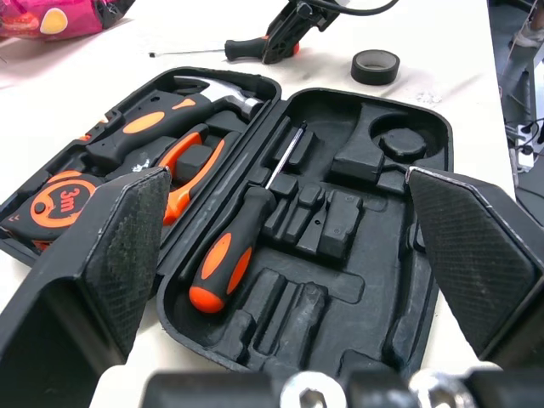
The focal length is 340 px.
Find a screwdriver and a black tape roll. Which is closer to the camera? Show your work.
Screwdriver: at (222, 271), depth ≈ 20.2 cm
Black tape roll: at (375, 67), depth ≈ 37.7 cm
Compare the depths: 20.2 < 37.7
Answer: screwdriver
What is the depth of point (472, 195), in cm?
7.1
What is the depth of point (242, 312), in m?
0.188
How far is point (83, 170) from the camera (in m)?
0.274
